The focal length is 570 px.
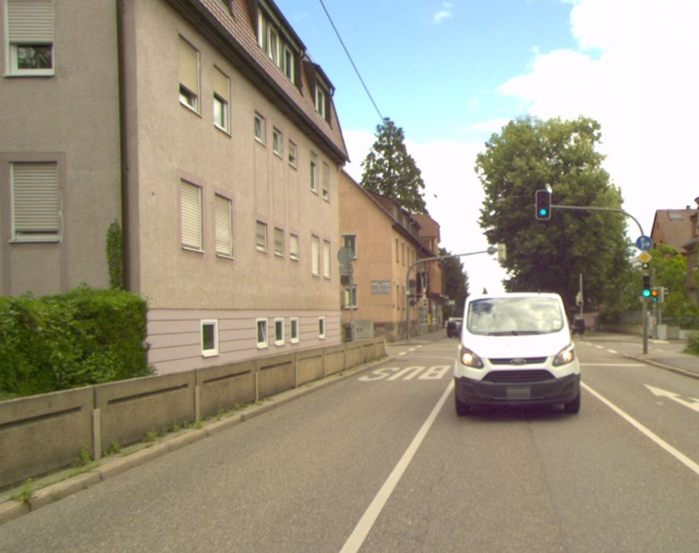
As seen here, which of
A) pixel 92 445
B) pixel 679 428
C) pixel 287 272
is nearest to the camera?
pixel 92 445

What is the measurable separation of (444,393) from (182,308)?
5573mm

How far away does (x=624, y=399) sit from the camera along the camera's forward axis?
1031 centimetres

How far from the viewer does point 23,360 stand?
28.2 feet

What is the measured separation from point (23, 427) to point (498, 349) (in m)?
5.57

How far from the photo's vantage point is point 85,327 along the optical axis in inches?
378

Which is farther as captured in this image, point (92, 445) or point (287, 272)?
point (287, 272)

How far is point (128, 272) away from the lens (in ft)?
36.2

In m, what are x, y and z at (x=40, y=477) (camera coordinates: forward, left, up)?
(6.28, 2.82, -1.96)

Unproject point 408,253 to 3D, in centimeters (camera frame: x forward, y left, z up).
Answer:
(4120, -462, 156)

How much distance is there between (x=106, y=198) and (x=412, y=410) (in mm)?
6396

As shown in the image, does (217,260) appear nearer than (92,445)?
No

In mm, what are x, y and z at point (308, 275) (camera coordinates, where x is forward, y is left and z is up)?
(19718, 1061, -32)

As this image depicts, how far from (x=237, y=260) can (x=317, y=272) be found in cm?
631

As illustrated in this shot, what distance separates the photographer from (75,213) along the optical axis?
11.4 metres

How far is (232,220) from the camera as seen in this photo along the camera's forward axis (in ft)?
48.1

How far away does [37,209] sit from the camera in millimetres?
11607

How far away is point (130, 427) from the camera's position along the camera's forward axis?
24.9ft

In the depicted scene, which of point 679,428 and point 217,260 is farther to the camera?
point 217,260

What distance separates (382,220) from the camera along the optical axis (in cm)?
3564

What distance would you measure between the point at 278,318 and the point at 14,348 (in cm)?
895

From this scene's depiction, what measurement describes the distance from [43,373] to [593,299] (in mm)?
71444

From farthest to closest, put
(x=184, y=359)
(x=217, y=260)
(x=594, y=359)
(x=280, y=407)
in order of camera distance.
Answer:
(x=594, y=359)
(x=217, y=260)
(x=184, y=359)
(x=280, y=407)
